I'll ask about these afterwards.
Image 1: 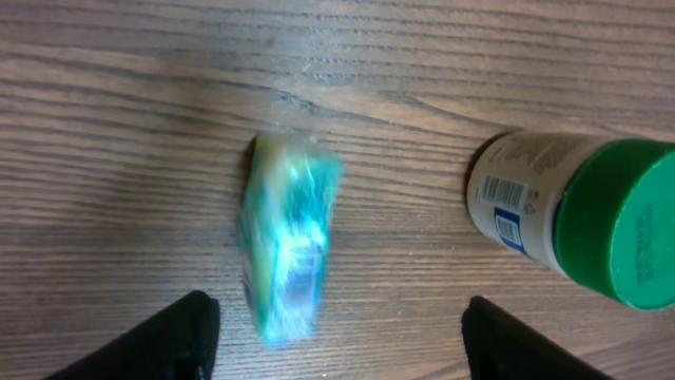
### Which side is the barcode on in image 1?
right

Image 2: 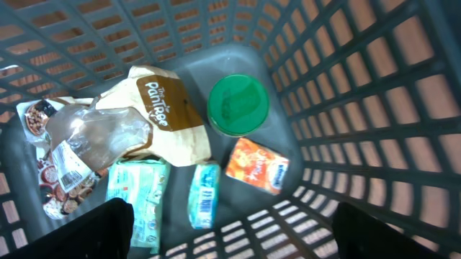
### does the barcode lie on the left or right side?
left

